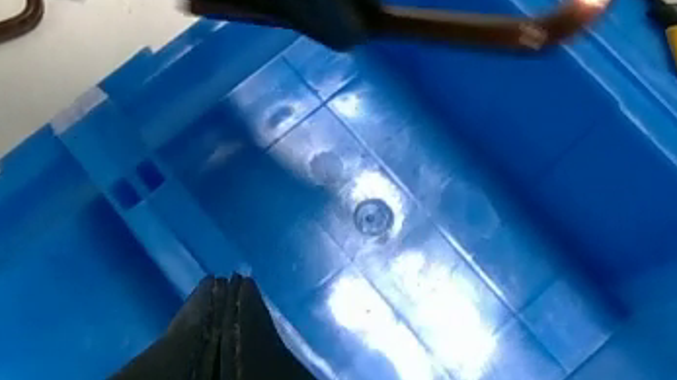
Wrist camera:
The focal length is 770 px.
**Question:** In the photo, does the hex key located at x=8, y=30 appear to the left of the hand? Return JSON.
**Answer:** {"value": true}

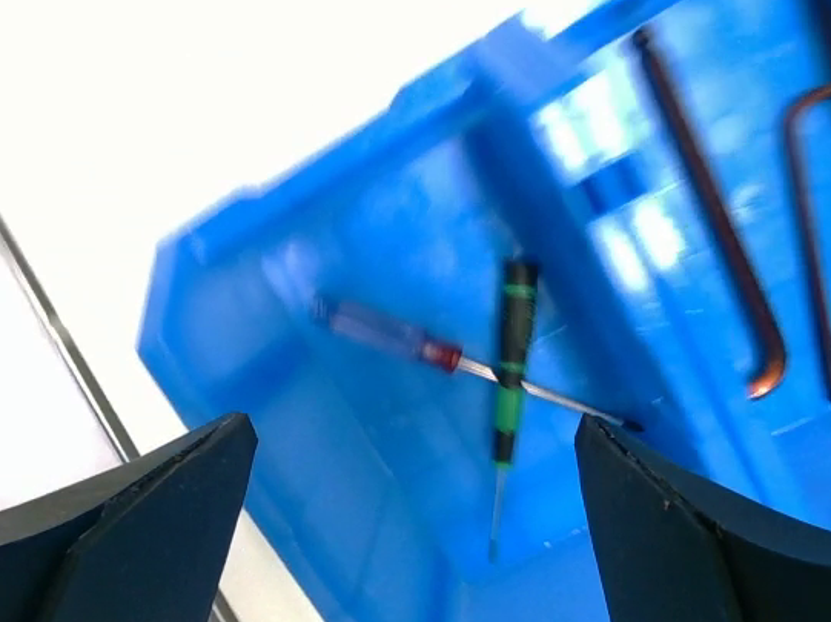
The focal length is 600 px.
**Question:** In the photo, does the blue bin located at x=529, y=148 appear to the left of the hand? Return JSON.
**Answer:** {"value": false}

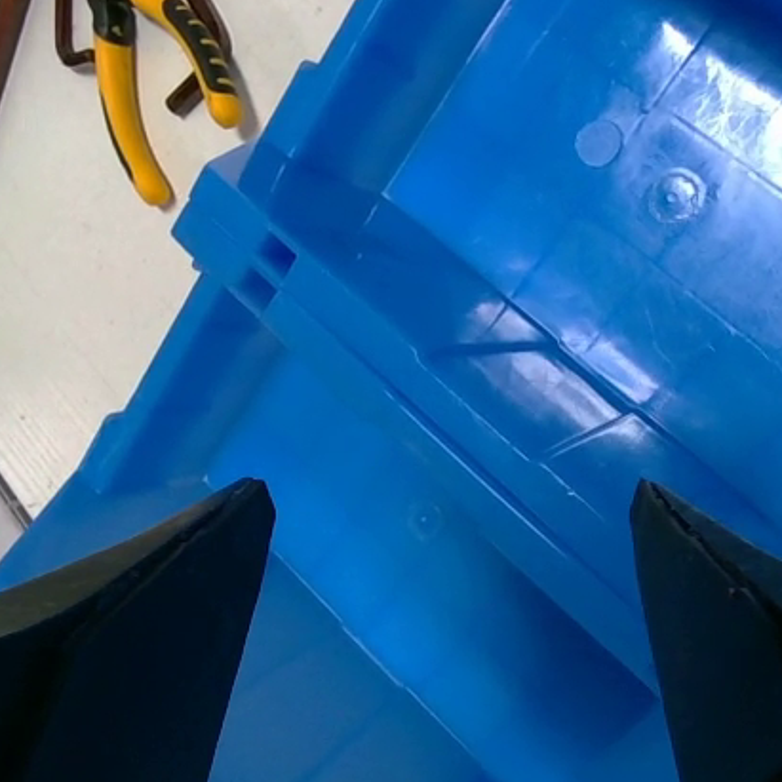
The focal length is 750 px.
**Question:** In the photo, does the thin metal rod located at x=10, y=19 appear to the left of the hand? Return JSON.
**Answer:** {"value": true}

